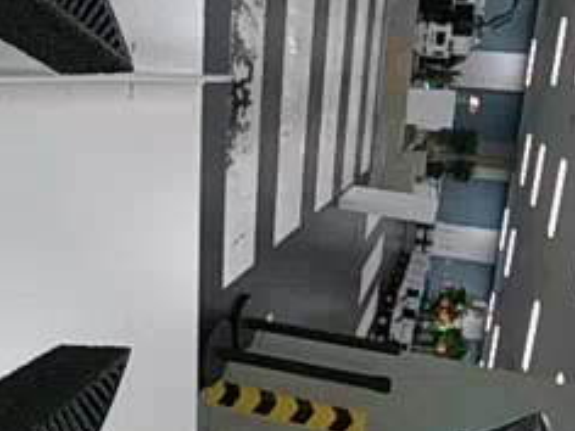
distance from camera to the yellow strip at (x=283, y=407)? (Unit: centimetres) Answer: 254 cm.
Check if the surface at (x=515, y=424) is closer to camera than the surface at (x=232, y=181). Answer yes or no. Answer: Yes.
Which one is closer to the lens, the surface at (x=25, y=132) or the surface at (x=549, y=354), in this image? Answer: The surface at (x=25, y=132).
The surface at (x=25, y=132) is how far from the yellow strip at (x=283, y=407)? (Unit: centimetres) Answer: 236 cm.
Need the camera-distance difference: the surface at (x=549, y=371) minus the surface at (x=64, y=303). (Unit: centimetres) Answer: 644 cm.
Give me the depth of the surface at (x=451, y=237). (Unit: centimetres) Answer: 1413 cm.
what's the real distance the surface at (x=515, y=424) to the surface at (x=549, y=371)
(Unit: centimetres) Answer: 600 cm.
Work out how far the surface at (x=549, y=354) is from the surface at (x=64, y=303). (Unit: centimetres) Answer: 780 cm.
